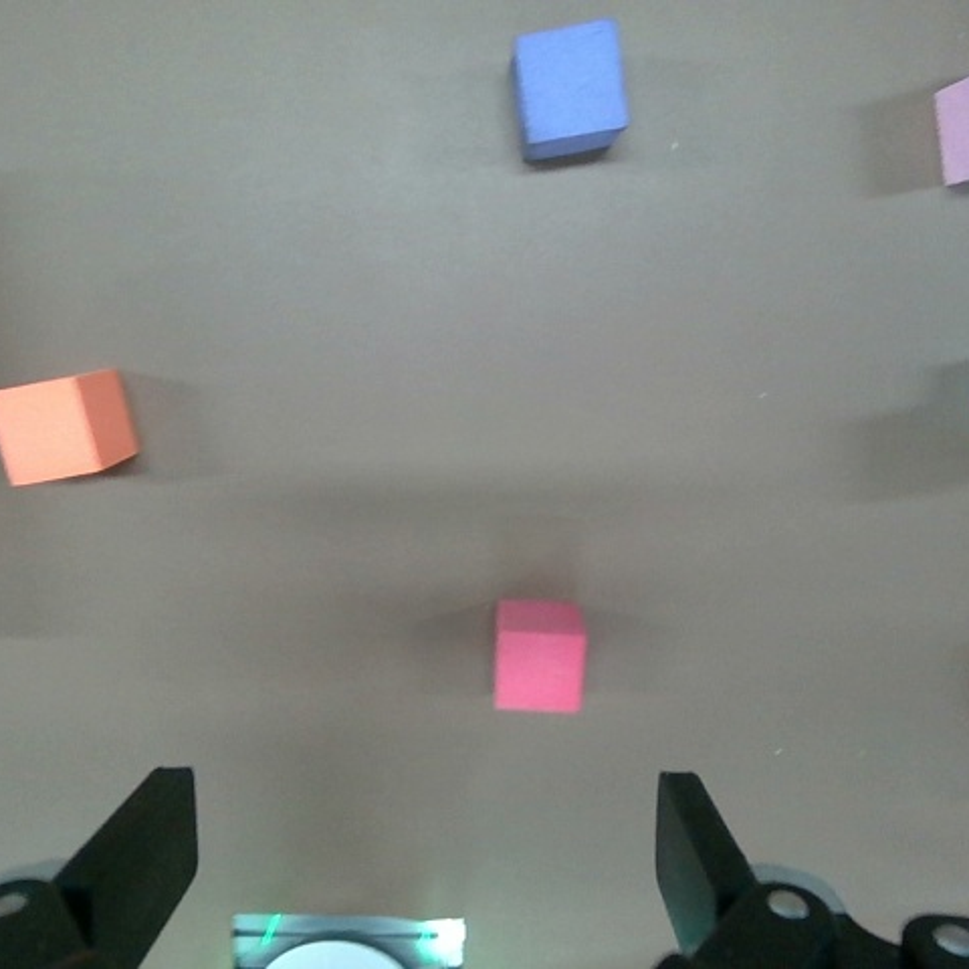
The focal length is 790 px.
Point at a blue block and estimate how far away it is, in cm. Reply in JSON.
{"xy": [568, 81], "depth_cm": 44.8}
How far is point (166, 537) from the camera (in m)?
0.581
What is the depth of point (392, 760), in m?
0.628
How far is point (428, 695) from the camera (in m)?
0.613
